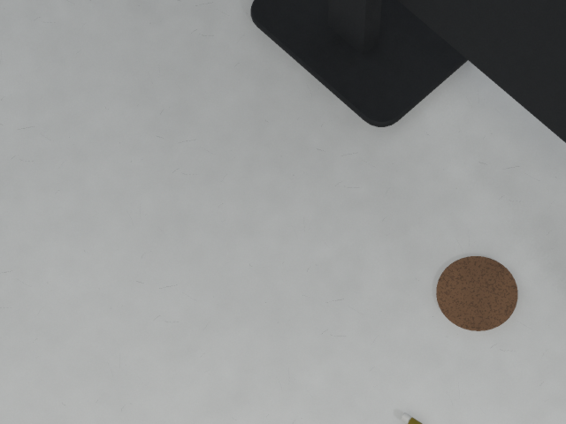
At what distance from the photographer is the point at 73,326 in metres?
2.598

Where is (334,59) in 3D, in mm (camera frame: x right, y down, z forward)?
(57, -168, 2736)

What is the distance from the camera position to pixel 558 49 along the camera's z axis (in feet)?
8.002

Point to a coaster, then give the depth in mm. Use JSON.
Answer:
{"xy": [477, 293], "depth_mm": 2612}

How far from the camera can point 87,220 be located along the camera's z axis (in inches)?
104.54

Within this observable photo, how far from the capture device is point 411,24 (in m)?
2.757

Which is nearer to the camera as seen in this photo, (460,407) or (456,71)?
(460,407)

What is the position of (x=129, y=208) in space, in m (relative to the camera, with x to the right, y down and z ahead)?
(-0.165, -0.004, 2.662)

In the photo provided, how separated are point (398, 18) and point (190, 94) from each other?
0.249m

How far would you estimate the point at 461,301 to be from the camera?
2.607 meters

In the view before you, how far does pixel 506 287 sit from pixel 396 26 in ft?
1.105

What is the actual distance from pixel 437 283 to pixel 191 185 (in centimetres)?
28.7

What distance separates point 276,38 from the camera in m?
2.749

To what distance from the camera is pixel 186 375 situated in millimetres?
2572

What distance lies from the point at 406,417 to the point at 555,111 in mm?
349

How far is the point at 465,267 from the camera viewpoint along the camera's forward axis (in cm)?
262.6

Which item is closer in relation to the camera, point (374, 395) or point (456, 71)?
point (374, 395)
